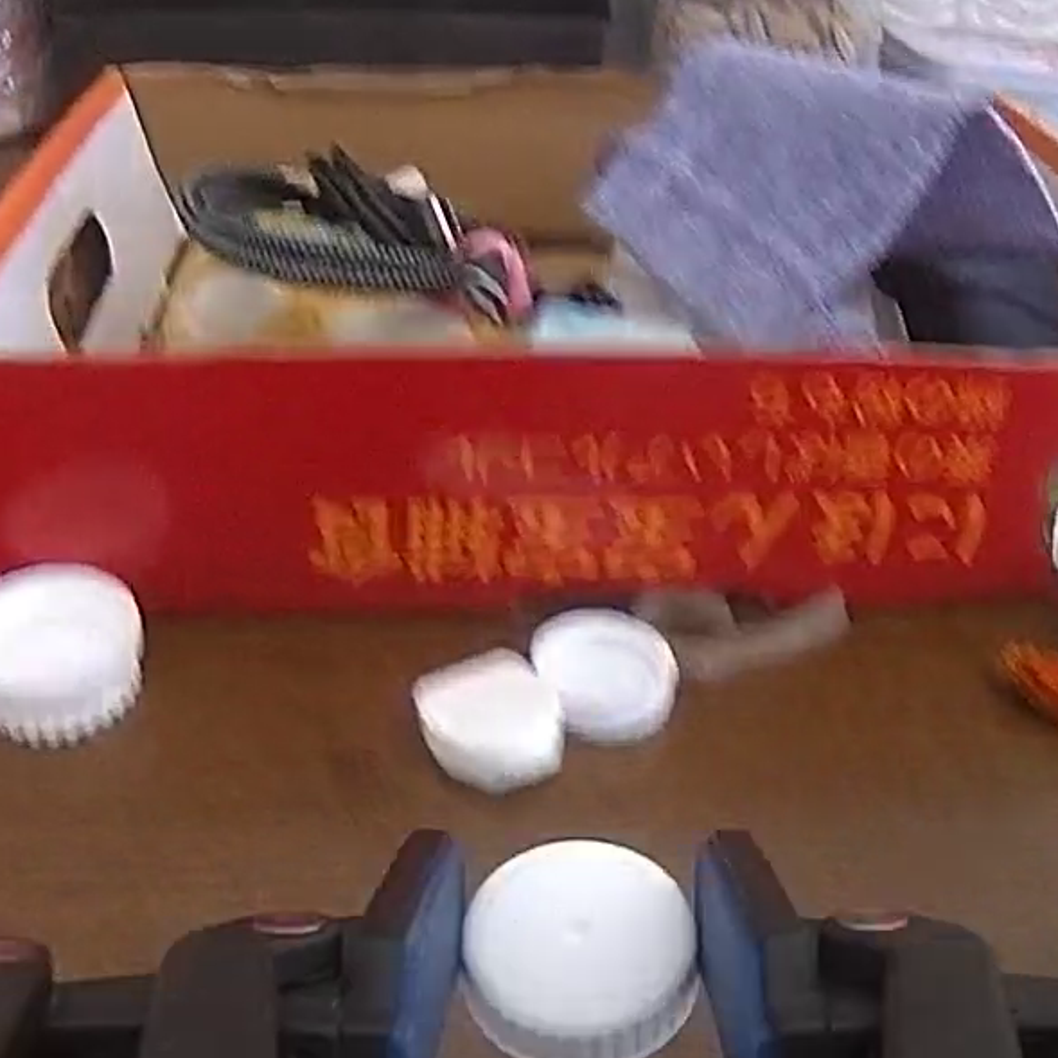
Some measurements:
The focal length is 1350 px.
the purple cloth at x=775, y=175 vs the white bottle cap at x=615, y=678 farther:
purple cloth
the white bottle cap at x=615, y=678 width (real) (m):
0.029
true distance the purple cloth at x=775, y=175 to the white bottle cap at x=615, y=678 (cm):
13.7
